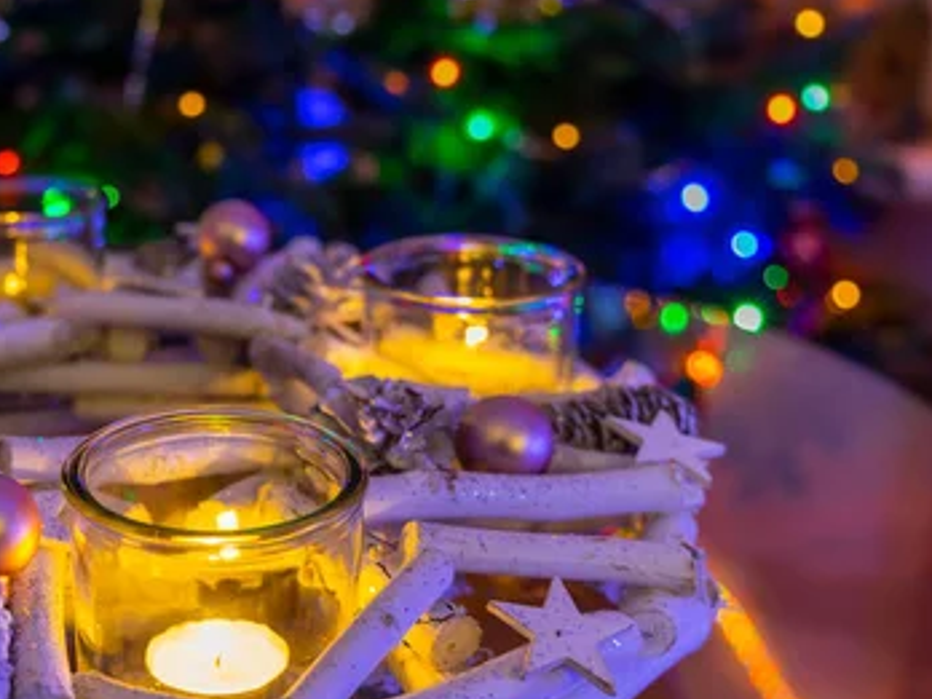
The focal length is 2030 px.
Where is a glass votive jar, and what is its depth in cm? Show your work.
Location: (212, 550)
Edges: (76, 636), (357, 459)
Size in the image = √((357 − 76)² + (636 − 459)²) = 332 px
Actual size ≈ 9.3 cm
Distance = focal length × actual size ÷ size in the image = 2030 × 9.3 ÷ 332 = 56.9 cm
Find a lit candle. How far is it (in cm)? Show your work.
Location: (218, 657)
Edges: (148, 660), (290, 652)
Size in the image = √((290 − 148)² + (660 − 652)²) = 142 px
Actual size ≈ 4.0 cm
Distance = focal length × actual size ÷ size in the image = 2030 × 4.0 ÷ 142 = 57.2 cm
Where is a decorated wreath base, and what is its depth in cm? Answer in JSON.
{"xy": [4, 657], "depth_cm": 52.5}
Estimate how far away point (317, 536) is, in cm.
55.2
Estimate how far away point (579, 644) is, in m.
0.56
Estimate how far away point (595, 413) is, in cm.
67.9
